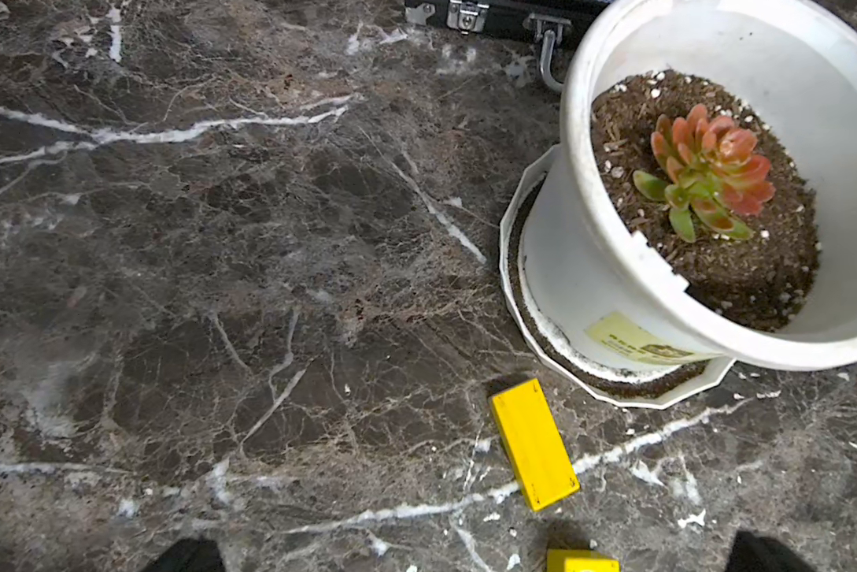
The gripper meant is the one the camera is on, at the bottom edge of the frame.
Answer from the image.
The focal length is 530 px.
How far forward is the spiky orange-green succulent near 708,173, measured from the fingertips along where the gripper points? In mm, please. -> 169
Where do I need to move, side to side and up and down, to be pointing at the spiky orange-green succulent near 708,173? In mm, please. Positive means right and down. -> [+107, -12]
